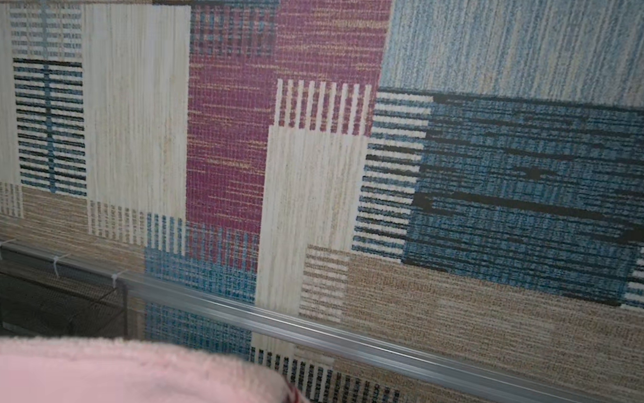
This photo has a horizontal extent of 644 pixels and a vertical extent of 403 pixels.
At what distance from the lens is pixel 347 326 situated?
56.7 centimetres

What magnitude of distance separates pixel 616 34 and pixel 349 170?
1.015ft

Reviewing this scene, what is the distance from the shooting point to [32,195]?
2.049 feet

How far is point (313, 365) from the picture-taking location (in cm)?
59.1

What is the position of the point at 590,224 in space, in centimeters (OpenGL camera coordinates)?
(31.3, -2.7, -49.0)

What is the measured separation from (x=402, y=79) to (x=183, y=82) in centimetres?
31.0

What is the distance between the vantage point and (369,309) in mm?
556

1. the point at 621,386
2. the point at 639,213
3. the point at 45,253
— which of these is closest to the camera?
the point at 639,213

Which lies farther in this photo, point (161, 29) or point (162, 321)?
point (162, 321)

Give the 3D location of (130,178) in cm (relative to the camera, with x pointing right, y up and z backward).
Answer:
(-32.6, 3.7, -58.2)

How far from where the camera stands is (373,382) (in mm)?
578

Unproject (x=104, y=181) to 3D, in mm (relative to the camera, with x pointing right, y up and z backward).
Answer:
(-381, 33, -591)

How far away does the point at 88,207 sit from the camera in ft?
1.993

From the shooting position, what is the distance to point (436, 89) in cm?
48.7

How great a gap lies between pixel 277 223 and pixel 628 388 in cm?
49.0

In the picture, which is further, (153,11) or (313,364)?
(313,364)

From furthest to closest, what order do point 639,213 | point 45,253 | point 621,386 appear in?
point 45,253
point 621,386
point 639,213

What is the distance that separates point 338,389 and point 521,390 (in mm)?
250

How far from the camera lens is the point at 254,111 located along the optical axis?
1.724 ft

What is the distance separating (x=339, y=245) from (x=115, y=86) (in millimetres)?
426

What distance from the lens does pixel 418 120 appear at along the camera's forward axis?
1.628 ft

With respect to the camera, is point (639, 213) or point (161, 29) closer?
point (639, 213)

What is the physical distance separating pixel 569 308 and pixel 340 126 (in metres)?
0.361
